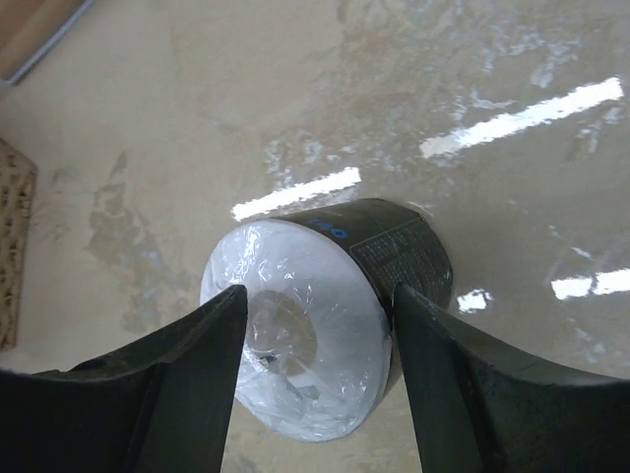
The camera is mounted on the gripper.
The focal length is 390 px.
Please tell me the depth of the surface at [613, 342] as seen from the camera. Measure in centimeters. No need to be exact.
Approximately 20 cm.
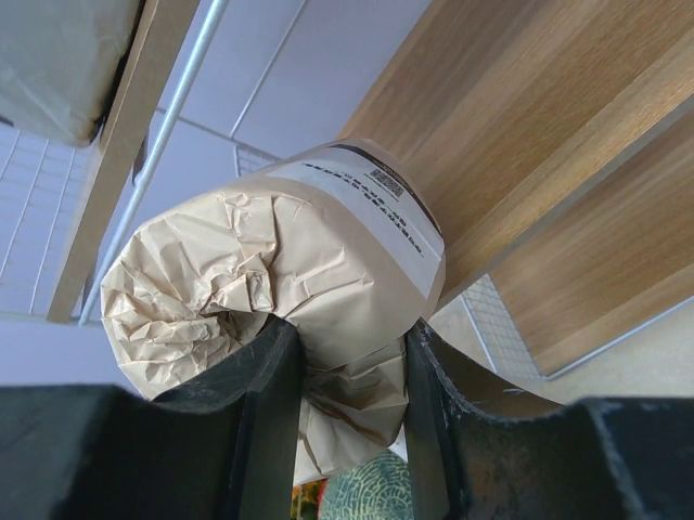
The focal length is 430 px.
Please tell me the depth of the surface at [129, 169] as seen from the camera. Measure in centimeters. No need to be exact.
Approximately 14 cm.
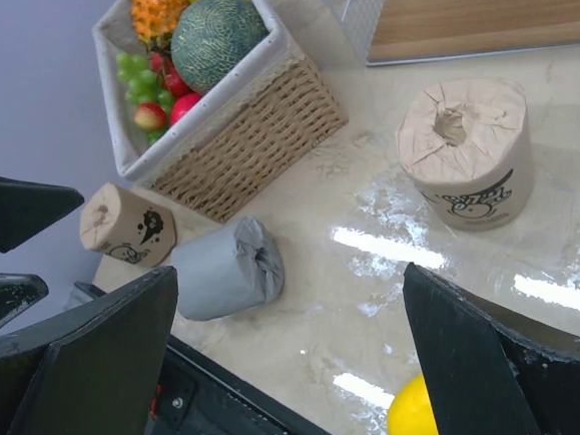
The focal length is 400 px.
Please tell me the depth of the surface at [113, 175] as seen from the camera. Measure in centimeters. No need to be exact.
Approximately 78 cm.
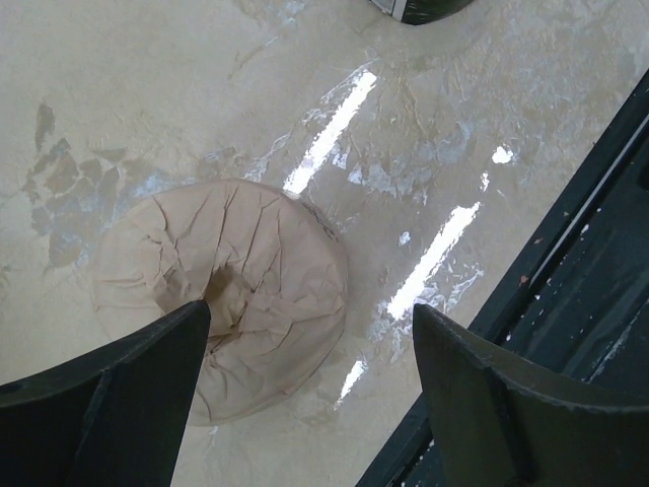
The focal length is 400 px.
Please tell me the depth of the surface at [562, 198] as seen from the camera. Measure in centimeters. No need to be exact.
Approximately 27 cm.
